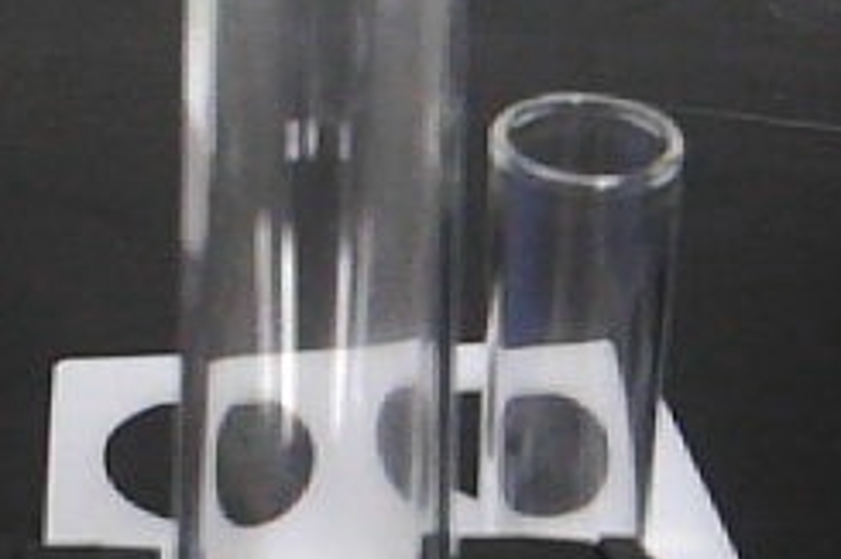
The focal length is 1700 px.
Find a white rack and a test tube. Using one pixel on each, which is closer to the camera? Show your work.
White rack: pixel (578, 488), depth ≈ 19.3 cm
Test tube: pixel (320, 365), depth ≈ 10.7 cm
Depths: 10.7 < 19.3
Closer: test tube
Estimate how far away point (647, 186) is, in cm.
13.1
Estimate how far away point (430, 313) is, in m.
0.108
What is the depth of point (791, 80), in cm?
47.3
